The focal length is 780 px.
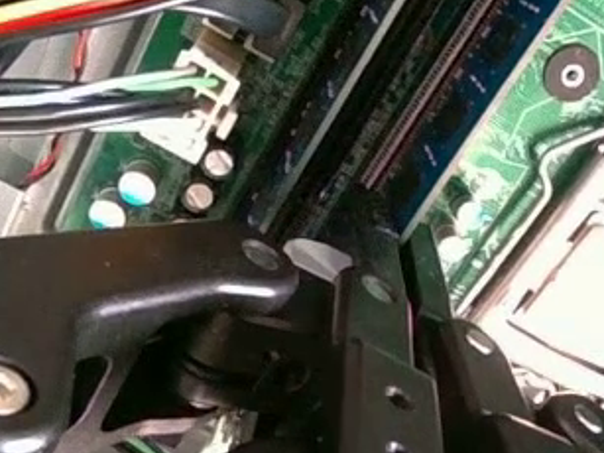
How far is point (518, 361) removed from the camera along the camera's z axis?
7.53 inches

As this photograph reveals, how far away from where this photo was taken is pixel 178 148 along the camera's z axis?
14.9cm

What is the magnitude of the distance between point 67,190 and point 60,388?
0.378 feet

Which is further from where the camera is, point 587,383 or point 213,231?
point 587,383

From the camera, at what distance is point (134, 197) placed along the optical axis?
17.0 cm

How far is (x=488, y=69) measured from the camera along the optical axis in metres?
0.15

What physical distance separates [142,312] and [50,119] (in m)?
0.04

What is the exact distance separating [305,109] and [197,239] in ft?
0.17

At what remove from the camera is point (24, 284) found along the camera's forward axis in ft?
0.29

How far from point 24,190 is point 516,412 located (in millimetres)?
127

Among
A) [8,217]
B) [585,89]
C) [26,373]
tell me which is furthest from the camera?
[8,217]

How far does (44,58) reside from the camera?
0.18 meters

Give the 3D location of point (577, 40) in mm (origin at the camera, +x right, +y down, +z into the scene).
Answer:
(57, -38, 164)

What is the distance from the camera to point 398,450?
8.7 centimetres

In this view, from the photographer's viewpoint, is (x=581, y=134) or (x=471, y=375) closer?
(x=471, y=375)

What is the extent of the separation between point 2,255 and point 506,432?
66 millimetres

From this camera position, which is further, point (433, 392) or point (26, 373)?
point (433, 392)

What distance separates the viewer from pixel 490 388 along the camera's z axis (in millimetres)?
116

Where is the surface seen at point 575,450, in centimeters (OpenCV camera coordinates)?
(4.0, 3.3, 11.2)

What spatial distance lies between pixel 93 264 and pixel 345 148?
0.08 metres

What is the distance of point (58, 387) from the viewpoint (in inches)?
3.00

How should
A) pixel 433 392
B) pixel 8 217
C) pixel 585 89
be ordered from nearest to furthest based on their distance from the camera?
pixel 433 392 → pixel 585 89 → pixel 8 217

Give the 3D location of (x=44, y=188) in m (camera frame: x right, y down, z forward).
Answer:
(-0.061, -0.009, 0.187)
